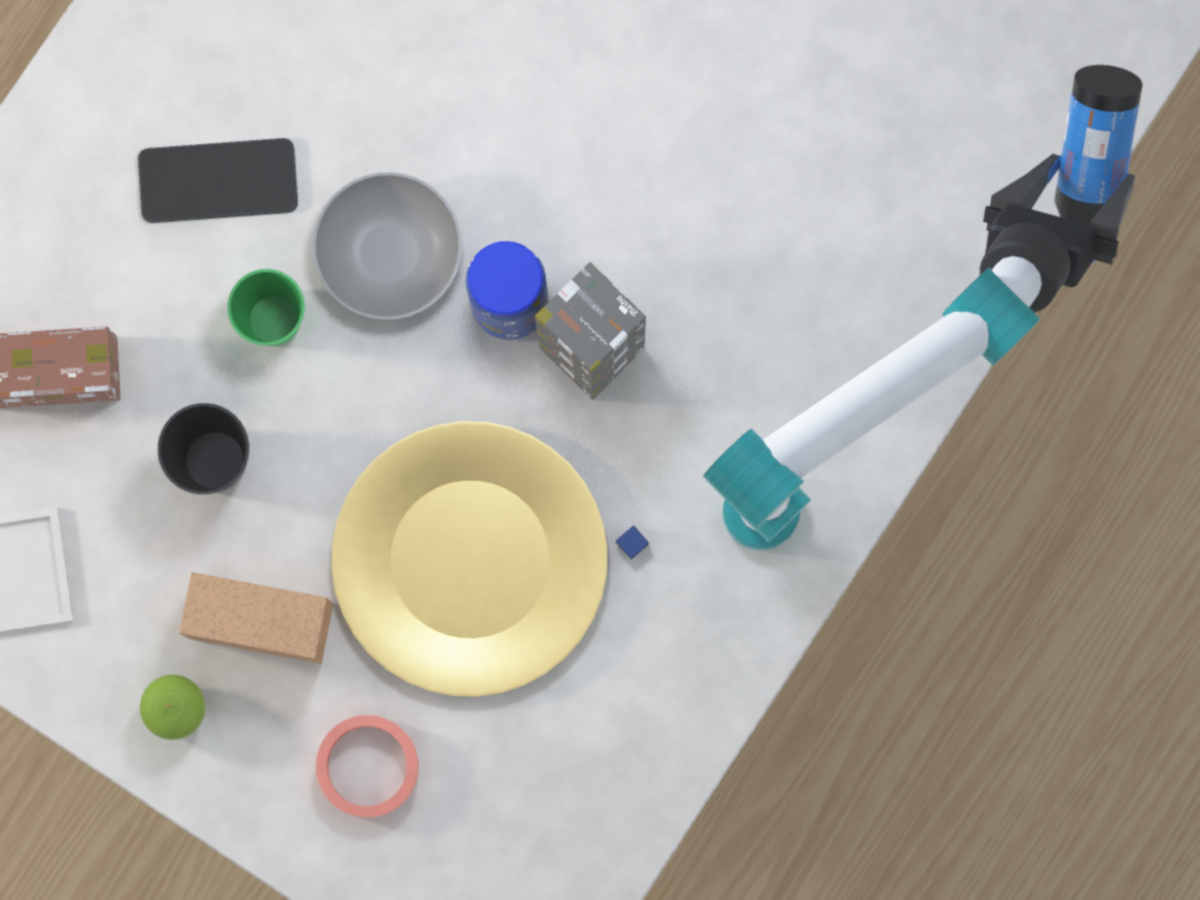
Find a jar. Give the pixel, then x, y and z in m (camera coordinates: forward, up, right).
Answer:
[506,289], at (3.460, 0.149, -0.087)

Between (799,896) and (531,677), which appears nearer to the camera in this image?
(531,677)

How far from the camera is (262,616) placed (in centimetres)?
349.6

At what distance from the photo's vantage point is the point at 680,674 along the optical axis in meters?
3.57

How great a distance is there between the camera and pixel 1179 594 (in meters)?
4.47

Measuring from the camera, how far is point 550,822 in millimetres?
3556

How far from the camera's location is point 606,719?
11.703 ft

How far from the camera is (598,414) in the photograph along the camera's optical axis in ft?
11.81

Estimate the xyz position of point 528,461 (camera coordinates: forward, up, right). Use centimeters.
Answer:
(358.2, -1.1, -6.9)

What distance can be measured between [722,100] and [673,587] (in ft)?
1.57

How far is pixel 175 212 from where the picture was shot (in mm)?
3616

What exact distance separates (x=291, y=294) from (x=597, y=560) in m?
0.39

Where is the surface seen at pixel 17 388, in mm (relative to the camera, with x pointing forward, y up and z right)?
(3535, 58, -551)

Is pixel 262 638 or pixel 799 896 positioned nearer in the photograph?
pixel 262 638

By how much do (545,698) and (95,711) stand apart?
0.43m

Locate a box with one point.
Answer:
[591,330]

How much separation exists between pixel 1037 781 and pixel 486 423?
1.15 meters

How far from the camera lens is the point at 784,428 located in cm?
303.2
